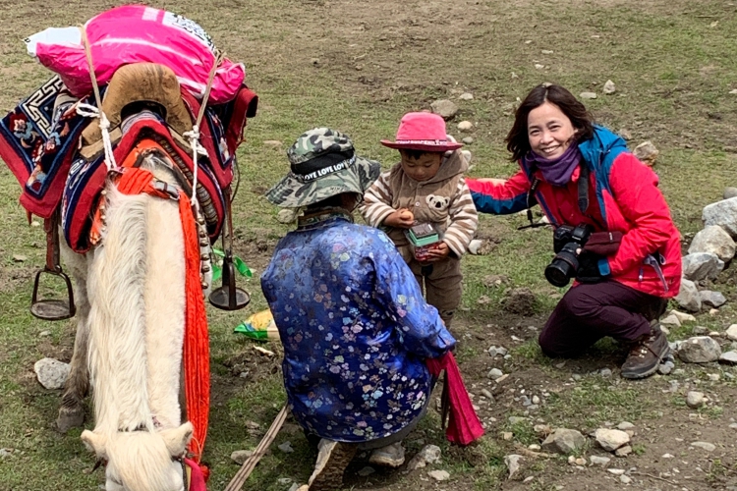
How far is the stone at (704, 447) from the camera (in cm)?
316.0
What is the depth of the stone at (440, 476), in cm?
314.3
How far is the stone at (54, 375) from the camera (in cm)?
392.4
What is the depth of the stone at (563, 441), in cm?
323.0
